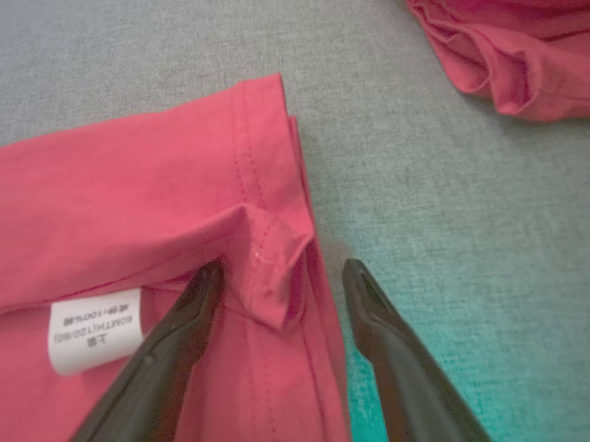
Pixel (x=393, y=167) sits 11.5 centimetres from the camera.
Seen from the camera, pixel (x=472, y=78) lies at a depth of 12.6 centimetres.
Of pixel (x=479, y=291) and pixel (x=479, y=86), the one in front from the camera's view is pixel (x=479, y=291).
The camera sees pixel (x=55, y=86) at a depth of 15.0 centimetres.
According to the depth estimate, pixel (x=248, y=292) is 8.6 centimetres from the camera.
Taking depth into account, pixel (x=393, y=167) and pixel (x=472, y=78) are 5.2 centimetres apart.
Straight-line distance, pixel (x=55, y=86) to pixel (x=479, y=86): 19.6 centimetres.
